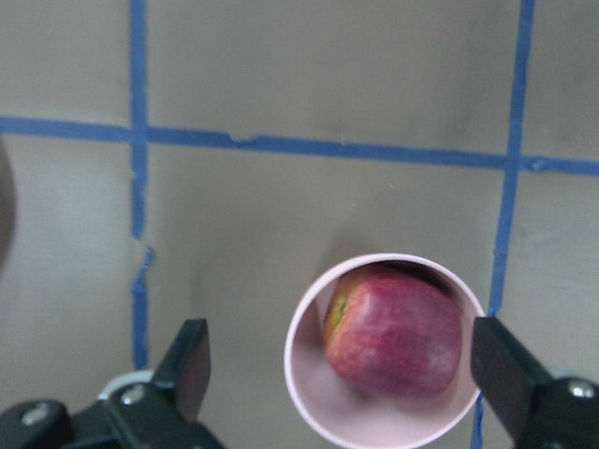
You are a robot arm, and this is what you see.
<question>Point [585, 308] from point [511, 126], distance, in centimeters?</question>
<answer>14.7</answer>
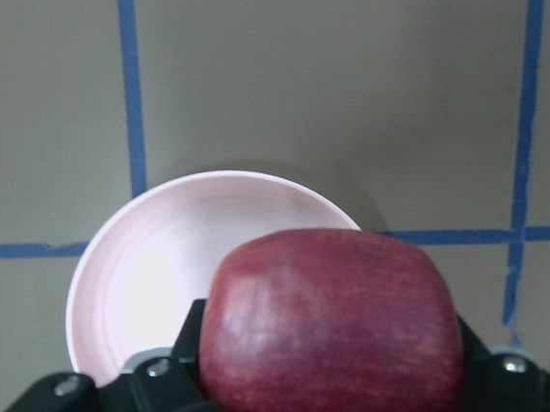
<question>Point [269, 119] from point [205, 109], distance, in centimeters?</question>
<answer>3.9</answer>
